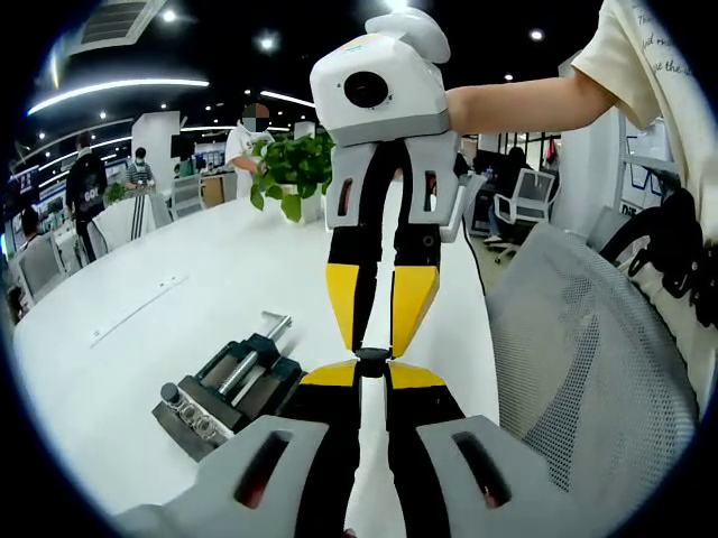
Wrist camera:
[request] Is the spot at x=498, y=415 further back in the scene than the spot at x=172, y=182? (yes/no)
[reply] No
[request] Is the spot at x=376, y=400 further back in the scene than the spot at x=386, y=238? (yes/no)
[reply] No
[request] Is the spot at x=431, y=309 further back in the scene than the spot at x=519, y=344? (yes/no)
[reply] Yes
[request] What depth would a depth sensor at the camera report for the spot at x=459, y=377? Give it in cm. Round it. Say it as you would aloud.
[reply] Twenty-three centimetres
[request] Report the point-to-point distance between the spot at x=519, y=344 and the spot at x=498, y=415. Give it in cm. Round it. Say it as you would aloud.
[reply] Eleven centimetres
